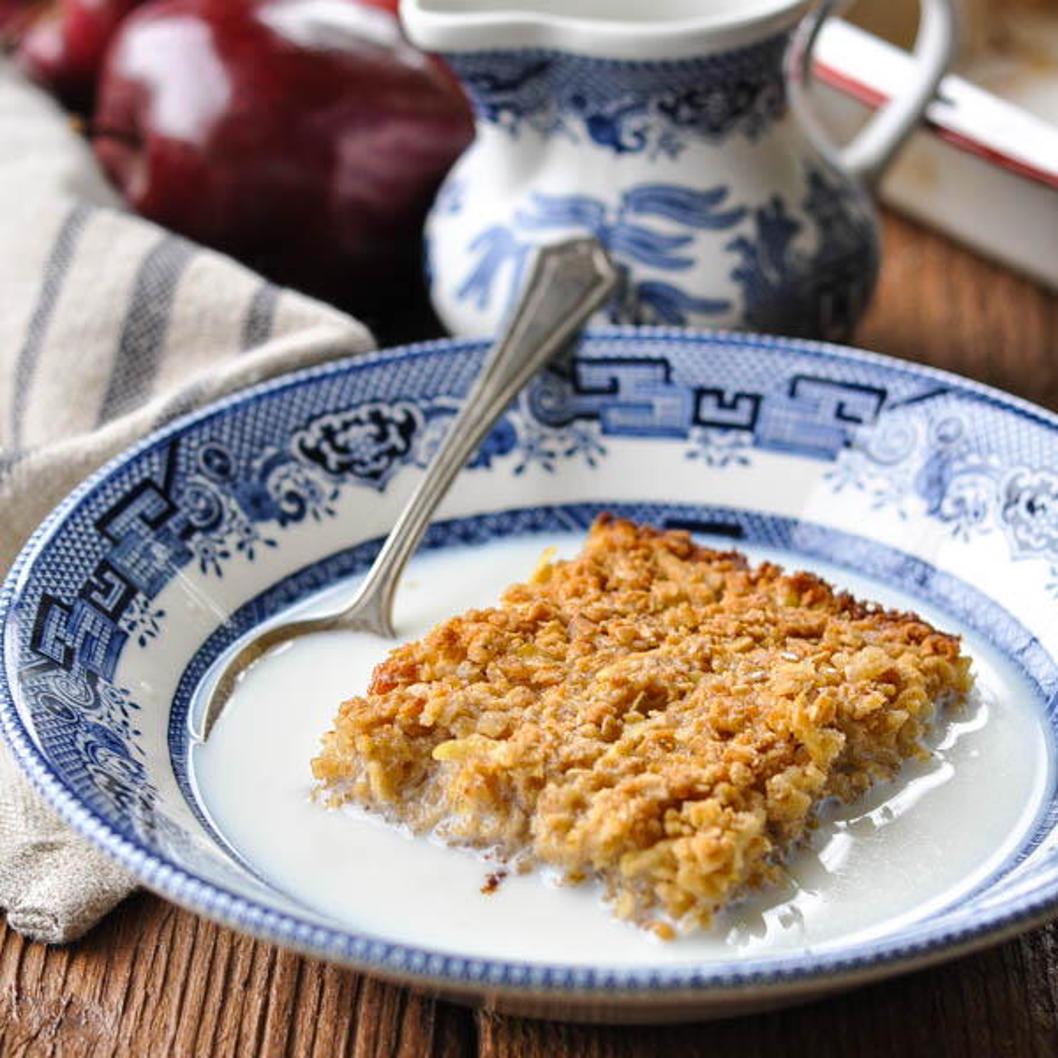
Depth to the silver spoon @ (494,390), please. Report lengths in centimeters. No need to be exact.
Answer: 42
